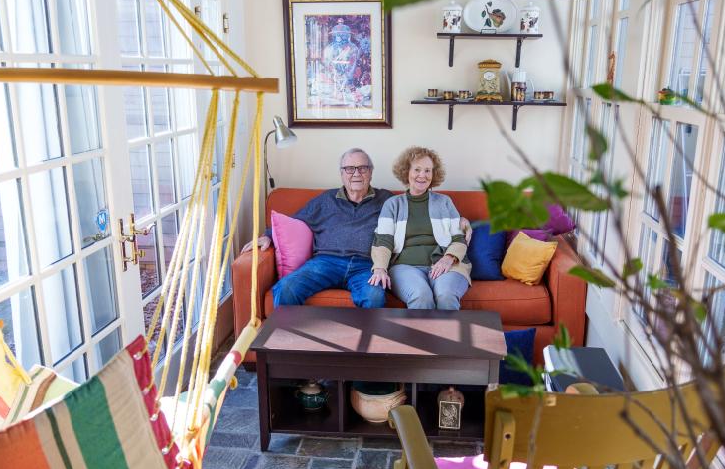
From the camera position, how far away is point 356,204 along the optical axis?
3.73m

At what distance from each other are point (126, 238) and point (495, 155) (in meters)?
2.40

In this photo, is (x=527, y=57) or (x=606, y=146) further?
(x=527, y=57)

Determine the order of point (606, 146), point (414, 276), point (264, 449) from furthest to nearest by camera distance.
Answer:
point (414, 276) > point (264, 449) > point (606, 146)

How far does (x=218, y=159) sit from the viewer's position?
12.1 ft

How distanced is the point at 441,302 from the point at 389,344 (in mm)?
695

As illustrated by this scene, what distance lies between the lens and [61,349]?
2.25 metres

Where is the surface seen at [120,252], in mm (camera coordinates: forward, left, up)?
(2591, 956, -73)

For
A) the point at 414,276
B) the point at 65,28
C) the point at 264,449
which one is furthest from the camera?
the point at 414,276

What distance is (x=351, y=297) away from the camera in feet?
10.8

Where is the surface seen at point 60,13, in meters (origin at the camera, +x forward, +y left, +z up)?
(2.21, 1.01, 0.74)

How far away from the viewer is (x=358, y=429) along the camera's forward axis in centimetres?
267

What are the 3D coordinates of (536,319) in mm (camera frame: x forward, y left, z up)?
(3224, -896, -436)

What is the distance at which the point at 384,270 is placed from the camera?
3351 millimetres

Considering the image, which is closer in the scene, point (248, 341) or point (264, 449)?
point (248, 341)

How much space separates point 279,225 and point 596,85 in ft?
10.3

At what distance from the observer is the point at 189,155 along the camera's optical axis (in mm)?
3333

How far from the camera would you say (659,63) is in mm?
2304

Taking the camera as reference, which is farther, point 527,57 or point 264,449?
point 527,57

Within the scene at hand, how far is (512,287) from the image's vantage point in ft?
10.9

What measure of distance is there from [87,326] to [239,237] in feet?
5.96

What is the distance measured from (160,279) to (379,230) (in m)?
1.18

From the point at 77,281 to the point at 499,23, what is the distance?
2.70 meters
